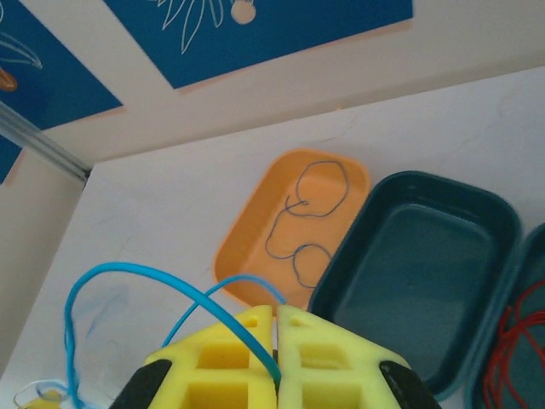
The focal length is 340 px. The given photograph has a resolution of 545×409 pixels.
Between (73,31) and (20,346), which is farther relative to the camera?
(20,346)

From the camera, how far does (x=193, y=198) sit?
640 mm

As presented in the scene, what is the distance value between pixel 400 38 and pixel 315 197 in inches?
10.54

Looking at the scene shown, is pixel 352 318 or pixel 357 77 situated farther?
pixel 357 77

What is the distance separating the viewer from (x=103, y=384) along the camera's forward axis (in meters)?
0.515

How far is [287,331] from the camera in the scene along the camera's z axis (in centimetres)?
7.6

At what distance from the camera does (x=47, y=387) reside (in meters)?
0.555

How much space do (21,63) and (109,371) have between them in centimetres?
55.8

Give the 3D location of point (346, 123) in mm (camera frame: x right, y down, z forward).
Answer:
(132, -143, 586)

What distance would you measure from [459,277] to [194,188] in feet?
1.538

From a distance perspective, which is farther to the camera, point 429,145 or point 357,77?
point 357,77

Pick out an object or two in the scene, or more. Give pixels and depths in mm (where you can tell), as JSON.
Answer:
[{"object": "orange tray", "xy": [247, 234], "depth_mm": 510}, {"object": "red cable", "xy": [513, 331]}, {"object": "dark blue cable", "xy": [311, 213]}]

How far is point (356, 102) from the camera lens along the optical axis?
0.606 m

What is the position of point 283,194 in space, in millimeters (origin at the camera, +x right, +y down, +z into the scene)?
(22, -16, 549)

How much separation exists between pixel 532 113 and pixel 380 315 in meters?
0.355

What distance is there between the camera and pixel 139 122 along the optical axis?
705 millimetres

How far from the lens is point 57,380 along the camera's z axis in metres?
0.554

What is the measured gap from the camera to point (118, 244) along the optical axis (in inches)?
25.96
